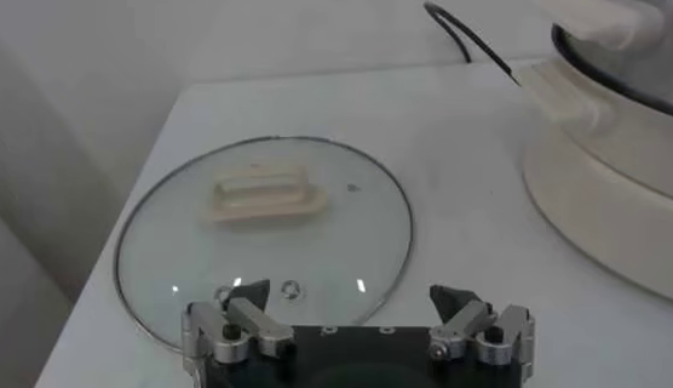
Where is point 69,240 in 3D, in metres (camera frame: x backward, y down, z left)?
(-0.810, 0.096, 0.554)

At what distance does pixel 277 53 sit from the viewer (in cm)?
61.0

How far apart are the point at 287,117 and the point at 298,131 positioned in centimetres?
4.2

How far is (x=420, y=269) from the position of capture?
354 millimetres

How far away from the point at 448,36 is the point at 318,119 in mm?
257

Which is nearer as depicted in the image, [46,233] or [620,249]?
[620,249]

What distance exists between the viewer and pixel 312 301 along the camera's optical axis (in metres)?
0.33

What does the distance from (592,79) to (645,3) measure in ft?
0.18

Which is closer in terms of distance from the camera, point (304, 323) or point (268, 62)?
point (304, 323)

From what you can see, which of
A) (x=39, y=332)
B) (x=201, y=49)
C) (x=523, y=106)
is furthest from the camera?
(x=39, y=332)

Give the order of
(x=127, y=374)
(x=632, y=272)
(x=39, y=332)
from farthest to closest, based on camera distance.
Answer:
(x=39, y=332) > (x=632, y=272) > (x=127, y=374)

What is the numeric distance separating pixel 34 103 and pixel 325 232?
554 mm

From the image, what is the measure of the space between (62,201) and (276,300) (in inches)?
25.10

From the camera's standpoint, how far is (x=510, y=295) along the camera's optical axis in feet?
1.09

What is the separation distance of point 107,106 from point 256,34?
27.2cm

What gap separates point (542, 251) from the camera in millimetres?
363

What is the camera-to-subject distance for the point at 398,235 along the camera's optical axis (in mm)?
375

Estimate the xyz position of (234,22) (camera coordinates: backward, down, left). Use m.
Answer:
(-0.574, -0.248, 0.149)

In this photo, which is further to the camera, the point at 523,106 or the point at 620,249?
the point at 523,106

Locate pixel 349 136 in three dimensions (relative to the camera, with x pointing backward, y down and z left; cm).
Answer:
(-50.8, -7.3, -1.6)

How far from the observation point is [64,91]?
0.61 m

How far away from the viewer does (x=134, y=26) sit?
0.56 m

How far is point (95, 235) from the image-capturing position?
31.76 inches
